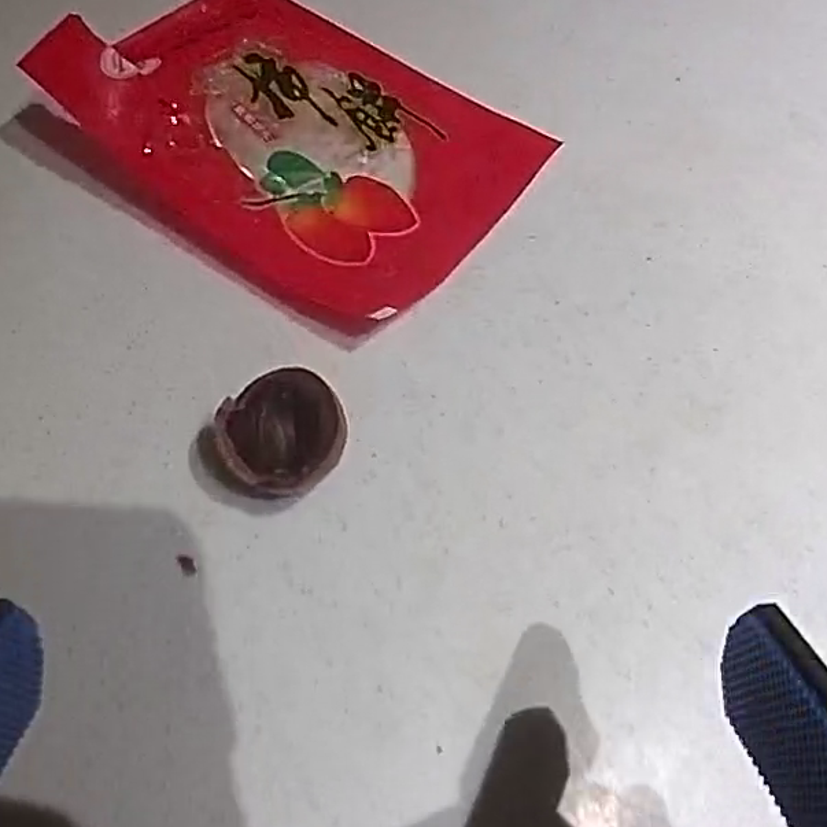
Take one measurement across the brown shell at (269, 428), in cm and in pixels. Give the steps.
True span ≈ 2.3 cm
Edge pixels: (236, 395), (321, 480)
Span in pixels = √((321 − 236)² + (480 − 395)²) = 120 px
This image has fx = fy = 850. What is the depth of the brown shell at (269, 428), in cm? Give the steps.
Distance = focal length × true span / span in pixels = 850 × 2.3 / 120 = 16.3 cm
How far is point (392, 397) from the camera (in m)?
0.177
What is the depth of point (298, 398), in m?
0.158
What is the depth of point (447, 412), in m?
0.177
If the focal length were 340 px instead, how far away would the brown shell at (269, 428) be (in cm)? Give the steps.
Distance = focal length × true span / span in pixels = 340 × 2.3 / 120 = 6.5 cm
